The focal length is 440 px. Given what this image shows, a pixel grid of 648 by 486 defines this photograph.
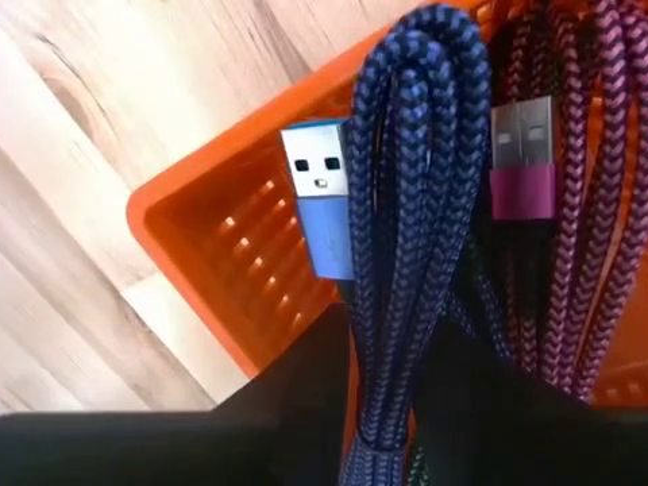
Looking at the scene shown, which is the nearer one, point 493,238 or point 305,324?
point 493,238

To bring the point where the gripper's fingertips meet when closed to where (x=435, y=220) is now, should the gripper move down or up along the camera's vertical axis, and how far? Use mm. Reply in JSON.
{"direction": "up", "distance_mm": 23}

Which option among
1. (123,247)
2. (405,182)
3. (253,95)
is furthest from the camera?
(123,247)

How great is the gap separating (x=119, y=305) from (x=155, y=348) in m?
0.03

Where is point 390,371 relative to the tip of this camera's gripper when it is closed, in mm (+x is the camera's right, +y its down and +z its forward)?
(0, 7, -21)

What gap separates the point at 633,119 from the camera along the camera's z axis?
0.239 feet

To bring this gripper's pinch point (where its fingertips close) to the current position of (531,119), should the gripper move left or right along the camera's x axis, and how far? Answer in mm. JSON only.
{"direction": "right", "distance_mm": 25}

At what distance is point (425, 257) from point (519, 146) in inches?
1.12

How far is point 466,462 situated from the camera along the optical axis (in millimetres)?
69

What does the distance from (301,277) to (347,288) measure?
5.1 centimetres

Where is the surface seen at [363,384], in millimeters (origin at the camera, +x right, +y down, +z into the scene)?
(8, 30, 92)

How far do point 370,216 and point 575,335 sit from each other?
4.8cm

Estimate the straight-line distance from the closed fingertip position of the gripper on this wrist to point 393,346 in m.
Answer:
0.02

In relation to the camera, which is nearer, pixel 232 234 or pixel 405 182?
pixel 405 182

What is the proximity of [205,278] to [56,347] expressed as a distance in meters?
0.19

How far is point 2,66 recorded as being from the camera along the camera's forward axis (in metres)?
0.17

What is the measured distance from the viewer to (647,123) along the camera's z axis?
0.07 metres

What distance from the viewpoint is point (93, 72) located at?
6.46 inches

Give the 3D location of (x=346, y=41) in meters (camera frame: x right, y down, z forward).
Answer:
(0.007, -0.064, 0.139)

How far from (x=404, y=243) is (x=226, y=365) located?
0.559 feet

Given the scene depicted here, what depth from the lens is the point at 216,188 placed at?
0.11 m

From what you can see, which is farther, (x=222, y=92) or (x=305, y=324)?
(x=222, y=92)

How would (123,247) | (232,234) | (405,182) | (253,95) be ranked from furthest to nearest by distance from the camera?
1. (123,247)
2. (253,95)
3. (232,234)
4. (405,182)

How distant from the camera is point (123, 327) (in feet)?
0.75

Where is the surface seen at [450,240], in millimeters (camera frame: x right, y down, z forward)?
(23, 0, 78)

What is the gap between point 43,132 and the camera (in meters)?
0.18

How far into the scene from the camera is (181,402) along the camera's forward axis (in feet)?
0.81
